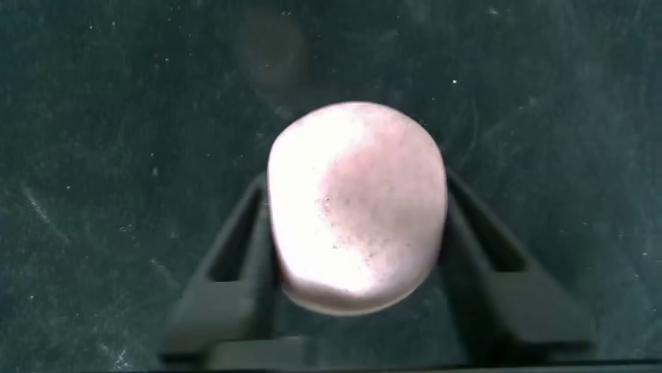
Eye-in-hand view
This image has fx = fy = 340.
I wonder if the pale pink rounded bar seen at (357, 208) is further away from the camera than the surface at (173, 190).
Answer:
No.
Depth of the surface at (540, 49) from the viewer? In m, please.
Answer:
0.174
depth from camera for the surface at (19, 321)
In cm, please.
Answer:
11.9
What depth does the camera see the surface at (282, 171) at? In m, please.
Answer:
0.086
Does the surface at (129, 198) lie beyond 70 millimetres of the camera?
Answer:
Yes.
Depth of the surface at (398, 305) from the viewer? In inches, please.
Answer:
6.4
